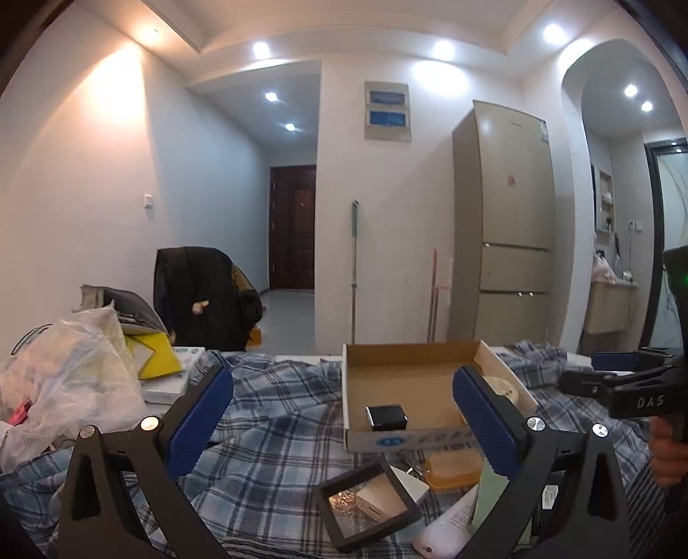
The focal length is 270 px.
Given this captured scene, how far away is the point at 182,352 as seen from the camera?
408 mm

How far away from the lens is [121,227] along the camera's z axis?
124.5 centimetres

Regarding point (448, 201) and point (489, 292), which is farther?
point (448, 201)

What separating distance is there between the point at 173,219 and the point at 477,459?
7.855 ft

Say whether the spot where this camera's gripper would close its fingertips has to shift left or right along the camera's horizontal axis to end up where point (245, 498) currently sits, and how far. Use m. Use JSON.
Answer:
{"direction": "left", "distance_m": 0.087}

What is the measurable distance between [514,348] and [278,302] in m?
3.428

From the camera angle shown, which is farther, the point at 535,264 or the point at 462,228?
the point at 462,228

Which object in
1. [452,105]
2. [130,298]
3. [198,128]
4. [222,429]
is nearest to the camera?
[222,429]

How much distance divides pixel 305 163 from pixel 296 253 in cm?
156.2

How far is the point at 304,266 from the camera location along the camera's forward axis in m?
4.372

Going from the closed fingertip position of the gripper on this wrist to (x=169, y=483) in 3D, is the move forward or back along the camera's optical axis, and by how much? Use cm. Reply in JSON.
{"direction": "back", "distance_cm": 9.1}

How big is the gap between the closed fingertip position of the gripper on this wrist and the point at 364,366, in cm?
29.3

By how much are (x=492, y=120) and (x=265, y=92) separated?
212.2cm

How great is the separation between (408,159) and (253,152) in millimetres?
2772

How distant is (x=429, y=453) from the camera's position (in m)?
0.235

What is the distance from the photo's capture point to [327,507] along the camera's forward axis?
160mm

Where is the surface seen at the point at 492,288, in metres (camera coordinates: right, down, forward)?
(0.778, -0.011, 1.232)

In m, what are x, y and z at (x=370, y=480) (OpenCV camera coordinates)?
(0.022, 0.164, 0.184)

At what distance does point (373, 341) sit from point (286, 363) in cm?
146.7

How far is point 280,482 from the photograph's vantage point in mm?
196

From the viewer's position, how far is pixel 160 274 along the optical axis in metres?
1.199

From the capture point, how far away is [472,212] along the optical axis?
1302mm

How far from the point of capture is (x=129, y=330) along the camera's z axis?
15.05 inches

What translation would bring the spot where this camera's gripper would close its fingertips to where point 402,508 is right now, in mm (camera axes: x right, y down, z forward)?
(46, 135, 19)

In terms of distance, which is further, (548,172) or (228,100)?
(228,100)

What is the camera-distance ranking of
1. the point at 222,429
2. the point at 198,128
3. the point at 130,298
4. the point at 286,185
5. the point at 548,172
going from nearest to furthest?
1. the point at 222,429
2. the point at 130,298
3. the point at 548,172
4. the point at 198,128
5. the point at 286,185

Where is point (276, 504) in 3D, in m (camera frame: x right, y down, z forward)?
(-0.059, 0.187, 0.169)
